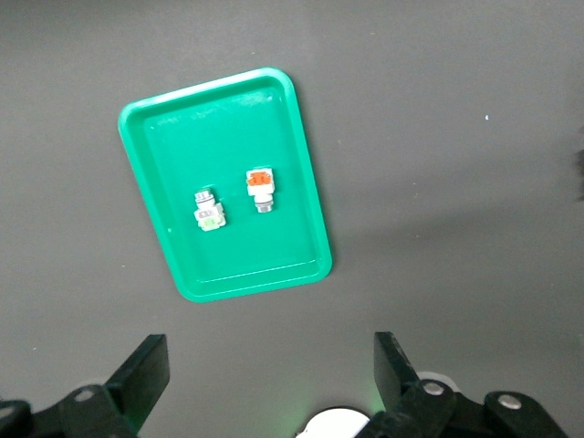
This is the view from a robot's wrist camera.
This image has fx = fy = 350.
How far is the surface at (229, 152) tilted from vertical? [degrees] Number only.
90
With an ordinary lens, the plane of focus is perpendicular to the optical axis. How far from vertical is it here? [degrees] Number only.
72
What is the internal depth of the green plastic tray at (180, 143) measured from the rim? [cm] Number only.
2.9
